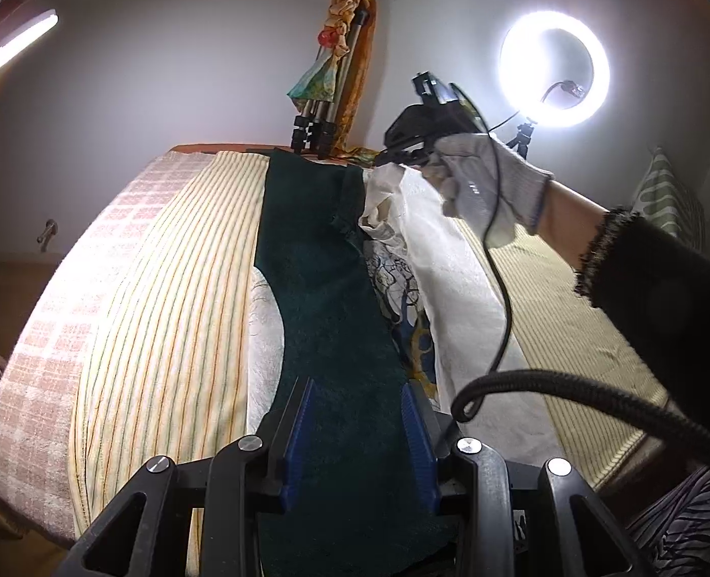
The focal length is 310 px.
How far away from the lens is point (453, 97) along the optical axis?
27.9 centimetres

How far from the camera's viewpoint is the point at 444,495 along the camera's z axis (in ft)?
0.198

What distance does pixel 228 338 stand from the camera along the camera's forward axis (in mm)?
223

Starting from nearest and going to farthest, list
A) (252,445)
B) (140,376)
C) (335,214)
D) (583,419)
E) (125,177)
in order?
(252,445) → (140,376) → (583,419) → (335,214) → (125,177)

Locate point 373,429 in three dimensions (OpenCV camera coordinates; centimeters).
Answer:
(1.3, 9.4, 19.2)

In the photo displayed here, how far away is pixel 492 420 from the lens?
21.4 centimetres

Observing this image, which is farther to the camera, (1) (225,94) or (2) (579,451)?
(1) (225,94)

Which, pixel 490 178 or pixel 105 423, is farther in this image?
pixel 490 178

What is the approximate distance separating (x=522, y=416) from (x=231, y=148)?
618 mm

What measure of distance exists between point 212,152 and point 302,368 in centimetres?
46.8

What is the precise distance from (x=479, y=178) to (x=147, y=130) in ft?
2.089

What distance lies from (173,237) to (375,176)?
1.060 ft

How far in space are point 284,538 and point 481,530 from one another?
0.141m

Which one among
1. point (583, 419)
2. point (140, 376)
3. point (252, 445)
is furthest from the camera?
point (583, 419)

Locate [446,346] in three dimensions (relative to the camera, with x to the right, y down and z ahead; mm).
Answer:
(81, 50, 263)

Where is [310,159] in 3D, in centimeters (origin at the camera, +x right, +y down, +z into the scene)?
(-8.2, -23.9, 53.7)

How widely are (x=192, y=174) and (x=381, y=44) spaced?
16.16 inches

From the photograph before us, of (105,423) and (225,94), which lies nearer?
(105,423)

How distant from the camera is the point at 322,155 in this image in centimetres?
54.1

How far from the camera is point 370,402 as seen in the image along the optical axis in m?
0.206

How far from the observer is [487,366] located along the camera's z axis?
25.5 cm

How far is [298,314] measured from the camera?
0.822 ft

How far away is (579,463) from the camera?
0.193 metres
